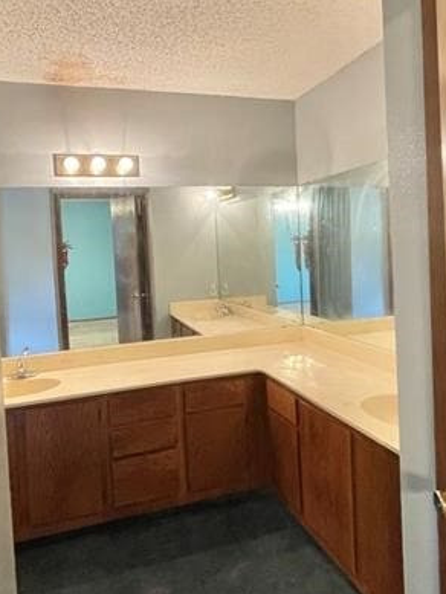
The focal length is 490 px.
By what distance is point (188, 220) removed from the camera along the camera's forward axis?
10.6ft

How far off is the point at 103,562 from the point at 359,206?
2.23m

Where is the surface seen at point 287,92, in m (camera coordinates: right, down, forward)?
(0.44, -1.40, 3.18)

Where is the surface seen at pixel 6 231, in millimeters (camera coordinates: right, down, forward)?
(-1257, -398, 2816)

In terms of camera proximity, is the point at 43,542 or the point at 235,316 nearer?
the point at 43,542

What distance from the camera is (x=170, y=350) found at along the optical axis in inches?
125

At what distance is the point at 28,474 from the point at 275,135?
8.39 feet

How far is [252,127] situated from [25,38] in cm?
156

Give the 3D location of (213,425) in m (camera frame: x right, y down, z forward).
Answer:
(-0.05, 0.69, 2.77)

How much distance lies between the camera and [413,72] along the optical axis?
1176mm

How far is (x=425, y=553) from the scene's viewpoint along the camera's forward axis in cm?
136

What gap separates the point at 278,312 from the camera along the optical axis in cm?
342

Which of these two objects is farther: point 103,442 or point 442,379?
point 103,442

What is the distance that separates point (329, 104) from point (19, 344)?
236 cm

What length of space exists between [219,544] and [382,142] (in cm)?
220

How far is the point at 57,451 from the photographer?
252 cm

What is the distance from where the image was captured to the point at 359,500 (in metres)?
1.95

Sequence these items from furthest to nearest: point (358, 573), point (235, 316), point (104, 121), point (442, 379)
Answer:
point (235, 316), point (104, 121), point (358, 573), point (442, 379)

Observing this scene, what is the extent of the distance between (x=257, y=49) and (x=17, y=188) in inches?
62.7

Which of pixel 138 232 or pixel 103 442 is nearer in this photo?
pixel 103 442

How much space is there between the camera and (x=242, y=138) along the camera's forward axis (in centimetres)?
327

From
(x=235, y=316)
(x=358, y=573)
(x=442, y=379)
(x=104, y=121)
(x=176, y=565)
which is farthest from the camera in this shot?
(x=235, y=316)

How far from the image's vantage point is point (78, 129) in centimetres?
290
